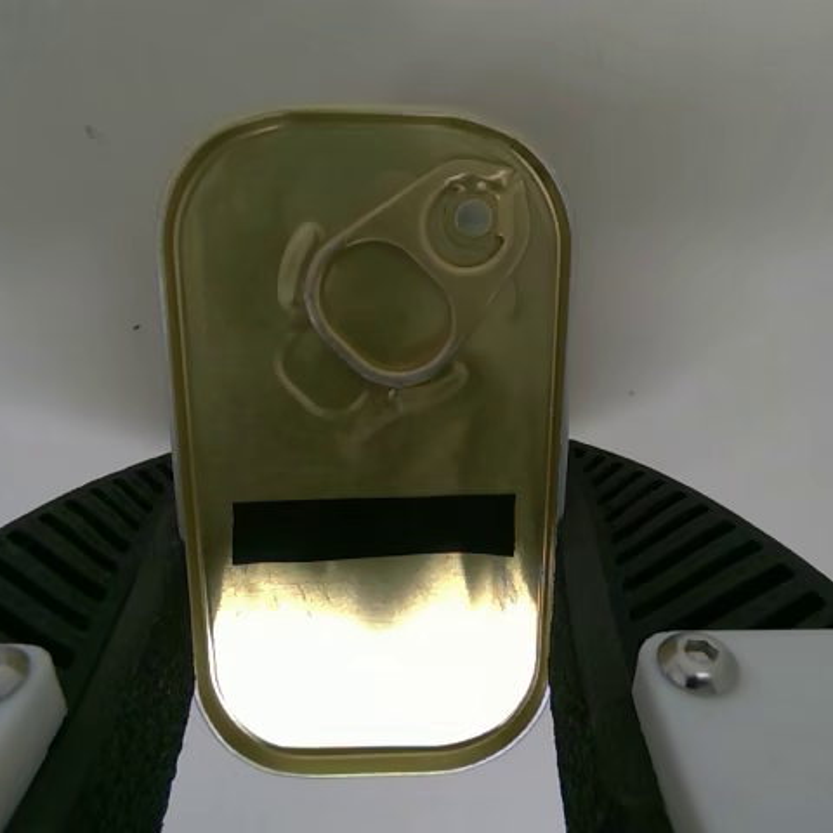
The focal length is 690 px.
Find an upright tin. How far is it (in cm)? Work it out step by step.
Pixel: (379, 434)
Edge pixels: (366, 113), (366, 774)
Size in pixels = 774 − 113 = 661 px
Actual size ≈ 9.6 cm
Distance from the camera = focal length × actual size / size in pixels = 690 × 9.6 / 661 = 10.0 cm
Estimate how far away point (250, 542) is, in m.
0.097
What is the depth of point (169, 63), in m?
0.129
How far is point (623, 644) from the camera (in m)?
0.072
